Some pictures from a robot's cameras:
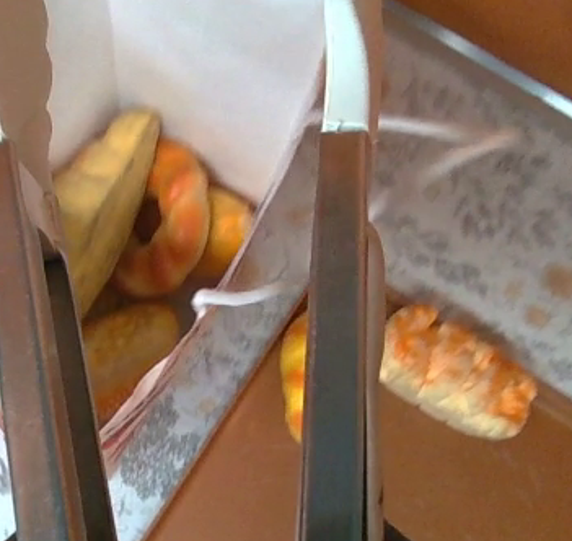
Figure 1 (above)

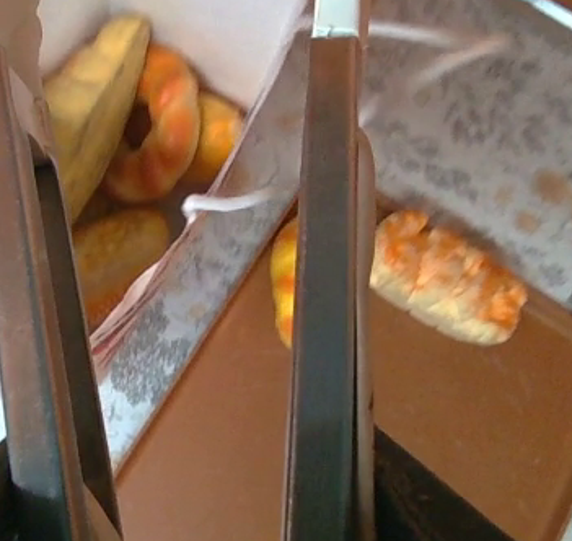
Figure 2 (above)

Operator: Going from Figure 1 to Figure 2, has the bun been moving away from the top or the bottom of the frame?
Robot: the bottom
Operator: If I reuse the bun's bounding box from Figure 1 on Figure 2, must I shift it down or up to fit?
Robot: up
